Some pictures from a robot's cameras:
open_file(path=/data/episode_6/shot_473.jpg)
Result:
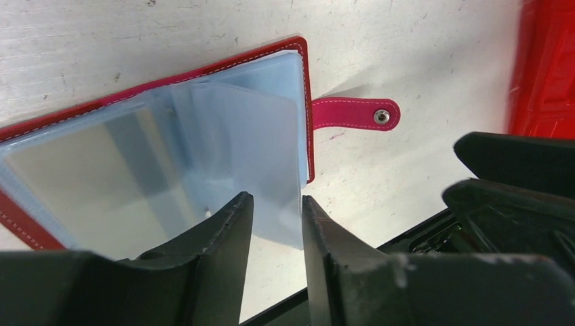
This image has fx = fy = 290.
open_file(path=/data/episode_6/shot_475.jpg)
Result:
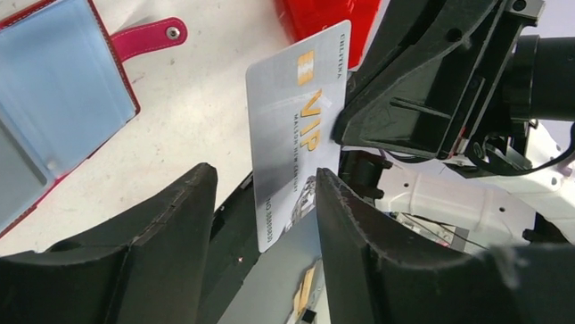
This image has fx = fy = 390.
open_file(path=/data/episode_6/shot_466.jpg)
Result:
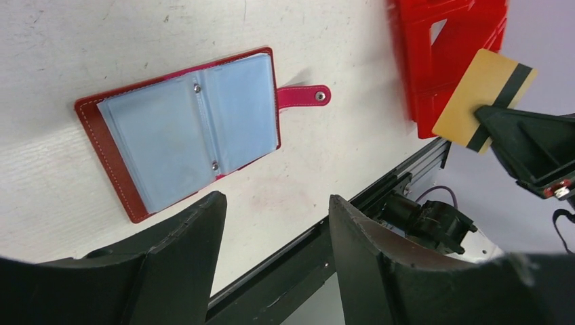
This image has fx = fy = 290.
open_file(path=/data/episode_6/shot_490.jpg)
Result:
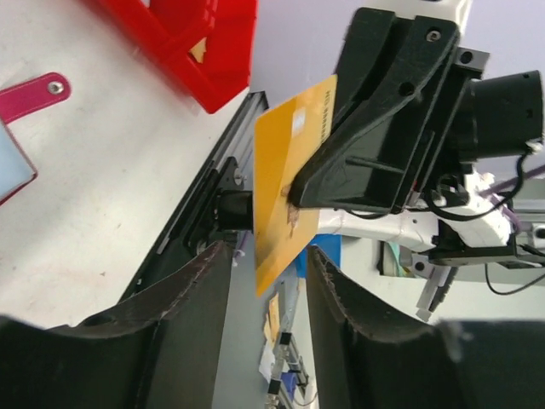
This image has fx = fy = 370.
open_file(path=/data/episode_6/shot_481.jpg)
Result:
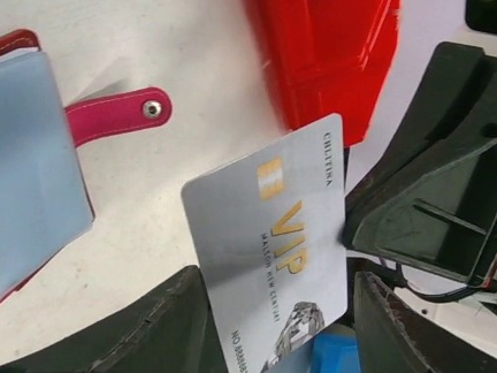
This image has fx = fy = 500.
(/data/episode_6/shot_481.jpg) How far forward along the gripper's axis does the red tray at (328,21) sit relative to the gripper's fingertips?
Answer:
0.346 metres.
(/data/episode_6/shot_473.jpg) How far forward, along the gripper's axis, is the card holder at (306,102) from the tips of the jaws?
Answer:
0.060 metres.
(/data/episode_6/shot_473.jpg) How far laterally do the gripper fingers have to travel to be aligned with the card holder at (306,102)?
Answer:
0.017 metres right.
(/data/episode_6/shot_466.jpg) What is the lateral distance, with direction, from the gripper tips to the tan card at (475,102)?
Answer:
0.179 metres right.
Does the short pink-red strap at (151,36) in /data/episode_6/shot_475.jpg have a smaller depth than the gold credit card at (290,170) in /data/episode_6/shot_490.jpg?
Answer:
Nope.
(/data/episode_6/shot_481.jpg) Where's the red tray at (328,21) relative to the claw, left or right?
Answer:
Right.
